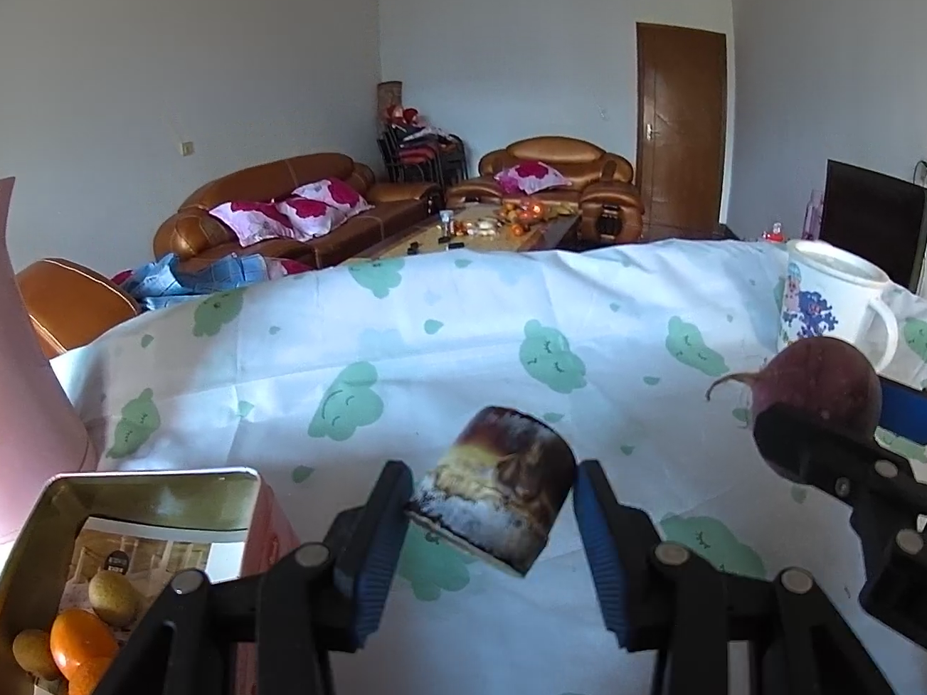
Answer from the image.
Would the horizontal pixel coordinate of the centre be smaller than that of the white printed mug?
Answer: yes
Pushing it away from the image centre, which direction does the white printed mug go: right or left?
Answer: right
